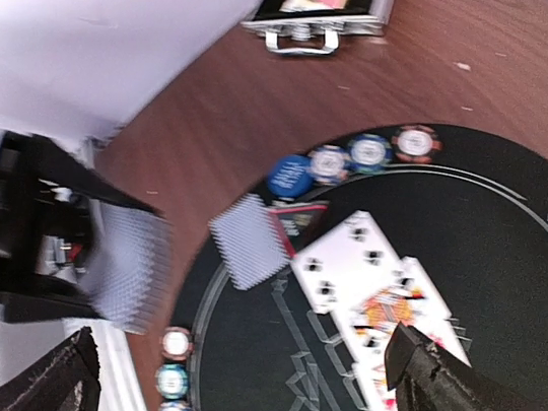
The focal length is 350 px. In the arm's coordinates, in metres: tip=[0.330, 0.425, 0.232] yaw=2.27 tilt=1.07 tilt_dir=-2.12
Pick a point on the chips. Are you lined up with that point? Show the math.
Chips: at (369, 152)
Where the gripper would land if lowered vertically: (375, 350)
Offset right in the picture ≈ 0.028 m
Offset up in the picture ≈ 0.179 m
Picture right, in the arm's axes = (cos(yaw), sin(yaw)) = (cos(2.27), sin(2.27)) = (-0.644, 0.765)
Picture up, in the arm's axes = (-sin(yaw), cos(yaw)) = (-0.765, -0.644)
Move = offset right × picture right + offset up × picture up = 0.028 × (-0.644, 0.765) + 0.179 × (-0.765, -0.644) = (-0.155, -0.094) m
Goal = tip + move = (0.330, 0.425) + (-0.155, -0.094) = (0.175, 0.331) m
Length of the move = √((-0.155)² + (-0.094)²) = 0.181 m
Lined up (within 0.02 m)? 0.181 ≥ 0.02, so no
